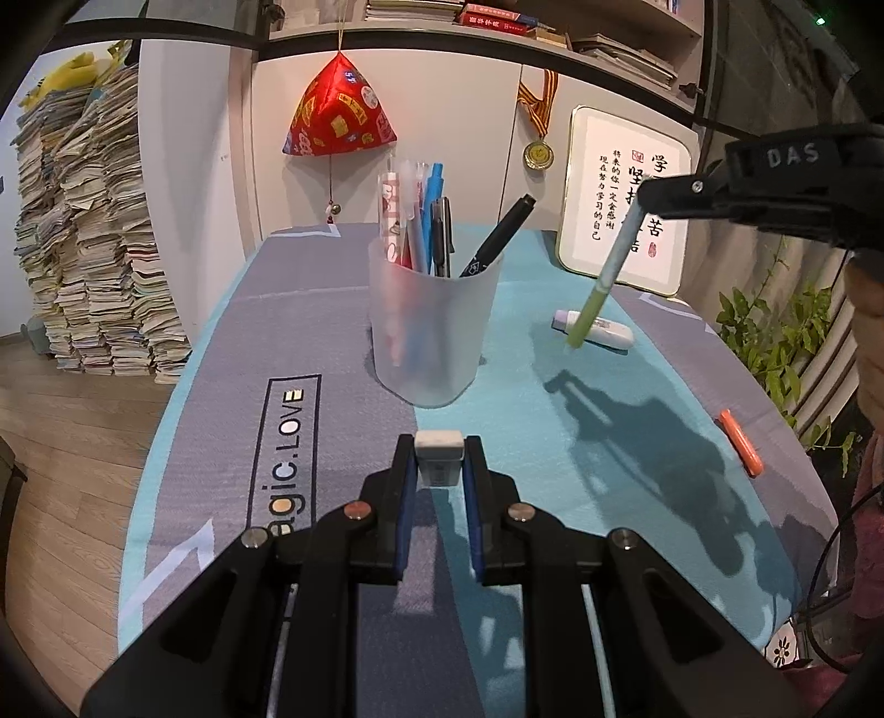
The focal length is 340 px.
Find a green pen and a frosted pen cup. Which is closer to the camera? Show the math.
Green pen: pixel (633, 217), depth ≈ 14.2 cm
Frosted pen cup: pixel (428, 322), depth ≈ 17.6 cm
Compare the depths: 14.2 < 17.6
Closer: green pen
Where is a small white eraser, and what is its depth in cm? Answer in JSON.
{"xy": [437, 447], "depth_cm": 11.2}
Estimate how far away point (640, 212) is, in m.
0.139
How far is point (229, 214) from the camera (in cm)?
52.0
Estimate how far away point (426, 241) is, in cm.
19.5
